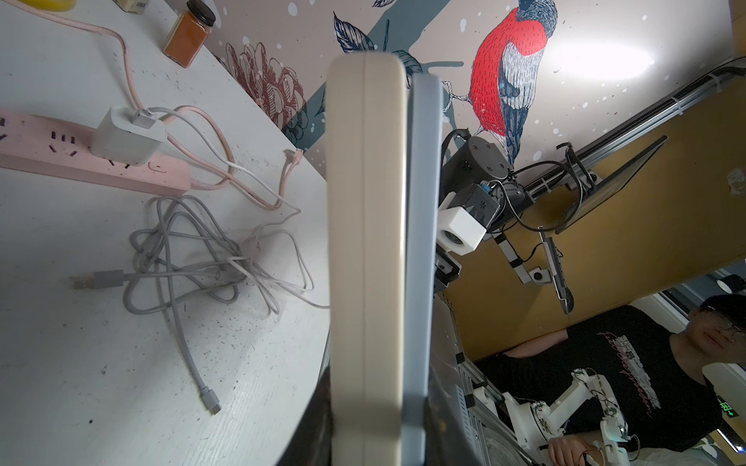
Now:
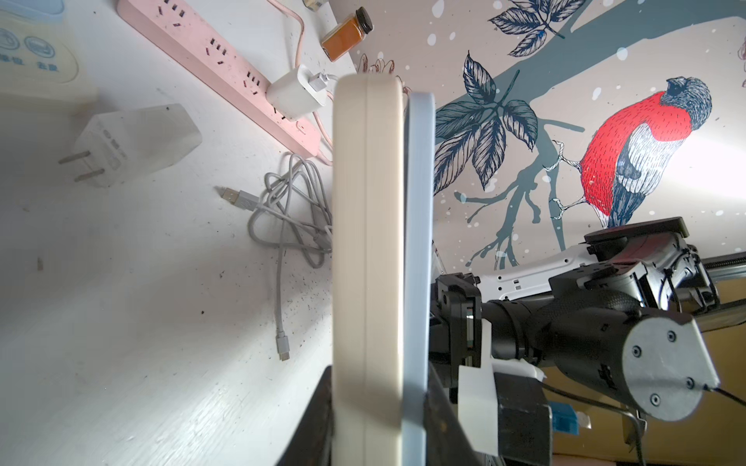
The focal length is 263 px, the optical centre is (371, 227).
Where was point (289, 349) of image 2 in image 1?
[219, 400]
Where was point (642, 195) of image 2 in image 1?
[526, 108]
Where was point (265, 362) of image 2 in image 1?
[195, 425]
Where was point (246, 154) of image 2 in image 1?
[94, 224]
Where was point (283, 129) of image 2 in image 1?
[131, 178]
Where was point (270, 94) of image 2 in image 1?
[95, 148]
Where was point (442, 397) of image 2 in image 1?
on the gripper
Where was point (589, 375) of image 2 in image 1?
moved
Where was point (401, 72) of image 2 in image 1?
[275, 53]
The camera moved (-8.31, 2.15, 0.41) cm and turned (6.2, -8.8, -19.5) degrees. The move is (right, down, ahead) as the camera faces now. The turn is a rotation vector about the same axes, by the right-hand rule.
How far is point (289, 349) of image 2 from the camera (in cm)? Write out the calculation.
Same point in image 1: (219, 400)
Lens distortion: small, but non-square pixels can throw off triangulation
Depth by eye ≈ 27.9 cm
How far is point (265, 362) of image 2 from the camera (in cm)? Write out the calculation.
Same point in image 1: (195, 425)
Lens distortion: small, but non-square pixels can throw off triangulation
Depth by eye ≈ 26.0 cm
